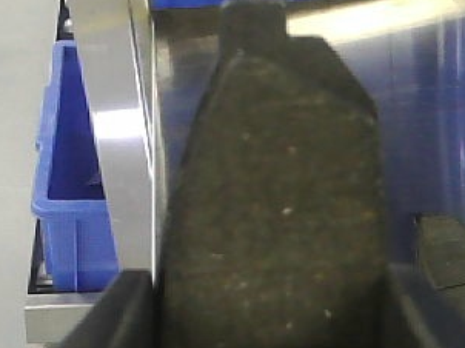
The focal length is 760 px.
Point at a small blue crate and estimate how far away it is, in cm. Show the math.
Location: (71, 179)
Edge pixels: (46, 88), (86, 291)
Apparent span = √((86 - 46)² + (291 - 88)²) = 207 px
Real span ≈ 26.4 cm
Distance from the camera = focal length × real span / apparent span = 760 × 26.4 / 207 = 96.9 cm
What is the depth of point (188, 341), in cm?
10.7
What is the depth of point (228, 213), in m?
0.108
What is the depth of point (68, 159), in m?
0.974
